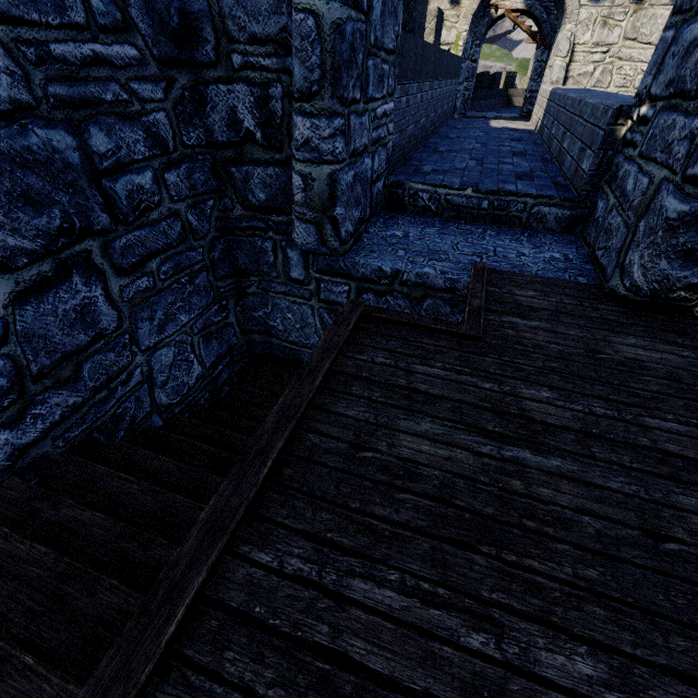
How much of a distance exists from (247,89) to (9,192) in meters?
2.23

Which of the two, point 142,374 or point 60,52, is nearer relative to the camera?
point 60,52

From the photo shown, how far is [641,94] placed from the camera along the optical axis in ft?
12.5

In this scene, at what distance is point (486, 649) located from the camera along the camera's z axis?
1342 mm

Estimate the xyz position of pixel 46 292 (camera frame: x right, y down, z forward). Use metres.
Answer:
(-2.29, -0.43, 2.64)

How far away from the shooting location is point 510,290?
358 cm

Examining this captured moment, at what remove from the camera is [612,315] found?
324 centimetres

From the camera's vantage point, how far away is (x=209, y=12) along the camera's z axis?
10.2 ft

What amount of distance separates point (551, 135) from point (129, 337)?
891 cm

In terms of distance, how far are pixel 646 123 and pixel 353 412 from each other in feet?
13.8

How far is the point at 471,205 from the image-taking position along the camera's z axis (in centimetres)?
509

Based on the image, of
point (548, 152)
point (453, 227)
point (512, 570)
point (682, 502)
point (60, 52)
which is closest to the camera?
point (512, 570)

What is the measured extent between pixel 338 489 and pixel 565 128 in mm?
7621

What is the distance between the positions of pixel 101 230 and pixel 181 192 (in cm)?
102

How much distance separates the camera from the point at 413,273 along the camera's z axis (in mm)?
3959

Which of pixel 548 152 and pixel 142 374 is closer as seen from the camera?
pixel 142 374

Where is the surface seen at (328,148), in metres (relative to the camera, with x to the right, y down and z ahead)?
(-0.19, -1.87, 3.26)

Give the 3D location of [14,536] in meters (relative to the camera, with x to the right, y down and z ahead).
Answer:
(-1.92, 1.08, 2.01)

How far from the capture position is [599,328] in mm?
3076

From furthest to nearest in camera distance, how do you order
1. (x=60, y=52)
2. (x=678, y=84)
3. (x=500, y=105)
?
1. (x=500, y=105)
2. (x=678, y=84)
3. (x=60, y=52)

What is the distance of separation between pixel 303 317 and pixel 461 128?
9.40 meters

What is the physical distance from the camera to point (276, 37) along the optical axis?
3076 mm

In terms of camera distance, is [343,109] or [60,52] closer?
[60,52]
